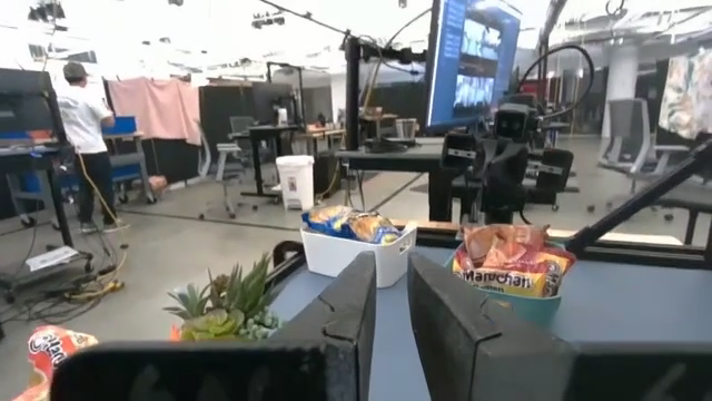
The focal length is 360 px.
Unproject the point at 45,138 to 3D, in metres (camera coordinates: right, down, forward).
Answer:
(-2.272, -0.471, 2.578)

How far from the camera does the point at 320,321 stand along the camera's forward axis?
64 mm

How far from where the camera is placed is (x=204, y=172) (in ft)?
14.118

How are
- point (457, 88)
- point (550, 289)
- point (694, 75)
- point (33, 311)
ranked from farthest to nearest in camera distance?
point (694, 75) > point (33, 311) > point (457, 88) > point (550, 289)

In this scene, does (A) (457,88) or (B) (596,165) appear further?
(B) (596,165)

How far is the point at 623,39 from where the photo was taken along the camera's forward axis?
404.0 centimetres

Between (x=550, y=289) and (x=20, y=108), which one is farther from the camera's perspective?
(x=20, y=108)

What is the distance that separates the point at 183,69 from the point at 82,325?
13.501ft

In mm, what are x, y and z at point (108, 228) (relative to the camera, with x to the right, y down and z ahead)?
(-2592, 258, 3691)

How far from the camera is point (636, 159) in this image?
13.147 feet

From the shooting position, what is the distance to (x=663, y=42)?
152.48 inches

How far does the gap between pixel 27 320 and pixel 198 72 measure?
4.000 metres

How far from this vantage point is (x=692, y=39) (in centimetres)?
374.0

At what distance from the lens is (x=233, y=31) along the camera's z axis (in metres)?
5.122

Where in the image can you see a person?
(82, 123)

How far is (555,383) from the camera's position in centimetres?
3.9

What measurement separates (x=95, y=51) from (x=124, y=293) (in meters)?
3.831

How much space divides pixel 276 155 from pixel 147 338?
318.0 centimetres
